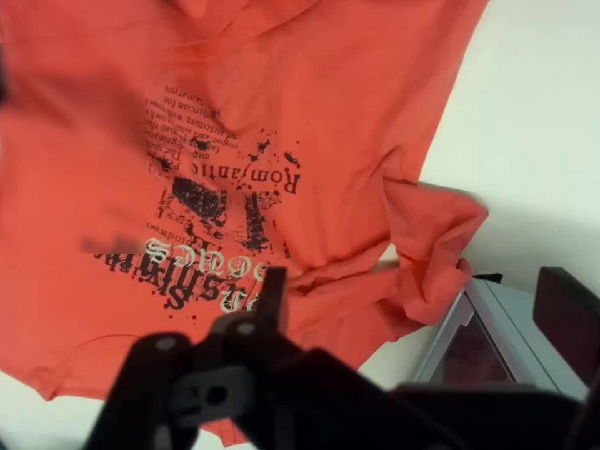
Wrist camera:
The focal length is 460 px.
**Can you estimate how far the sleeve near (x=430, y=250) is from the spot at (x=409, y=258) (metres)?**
0.023

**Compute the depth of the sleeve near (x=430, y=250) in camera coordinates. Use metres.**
0.417

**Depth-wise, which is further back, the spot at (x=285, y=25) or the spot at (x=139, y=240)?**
spot at (x=139, y=240)

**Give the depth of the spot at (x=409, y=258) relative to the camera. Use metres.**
0.431

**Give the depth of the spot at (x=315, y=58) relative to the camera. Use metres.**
0.370

